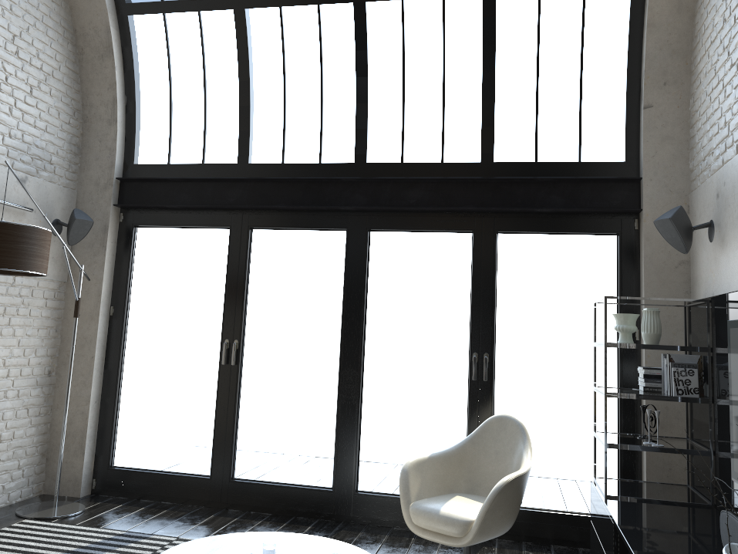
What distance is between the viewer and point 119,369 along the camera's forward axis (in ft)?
18.9

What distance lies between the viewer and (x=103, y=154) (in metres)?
5.84

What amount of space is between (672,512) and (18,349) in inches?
182

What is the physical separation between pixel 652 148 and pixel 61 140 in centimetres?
469

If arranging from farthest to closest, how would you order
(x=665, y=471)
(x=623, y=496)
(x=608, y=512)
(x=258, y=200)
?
(x=258, y=200), (x=665, y=471), (x=623, y=496), (x=608, y=512)

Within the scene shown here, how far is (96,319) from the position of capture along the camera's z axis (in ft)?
18.7

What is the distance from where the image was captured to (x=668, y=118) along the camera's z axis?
489 centimetres

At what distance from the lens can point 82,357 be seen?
18.7 feet

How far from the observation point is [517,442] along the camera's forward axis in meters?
4.35

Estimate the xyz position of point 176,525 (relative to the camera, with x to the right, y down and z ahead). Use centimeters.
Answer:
(-136, 176, 496)

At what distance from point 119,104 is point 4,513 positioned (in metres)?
3.33

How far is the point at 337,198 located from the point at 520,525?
279cm

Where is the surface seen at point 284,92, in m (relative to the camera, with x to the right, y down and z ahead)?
(-0.70, -1.55, 5.63)

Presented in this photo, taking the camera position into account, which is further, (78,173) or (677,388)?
(78,173)

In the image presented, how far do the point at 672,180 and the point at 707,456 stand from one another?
6.33 ft

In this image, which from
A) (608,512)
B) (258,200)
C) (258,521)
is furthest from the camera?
(258,200)

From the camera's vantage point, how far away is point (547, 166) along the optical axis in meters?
5.18

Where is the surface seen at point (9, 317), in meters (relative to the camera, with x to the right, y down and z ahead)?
(-2.71, 0.30, 5.17)

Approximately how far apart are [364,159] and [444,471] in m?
2.49

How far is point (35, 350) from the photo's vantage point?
215 inches

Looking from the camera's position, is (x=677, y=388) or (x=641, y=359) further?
(x=641, y=359)

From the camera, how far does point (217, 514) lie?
5.33 m

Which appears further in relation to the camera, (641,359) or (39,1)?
(39,1)
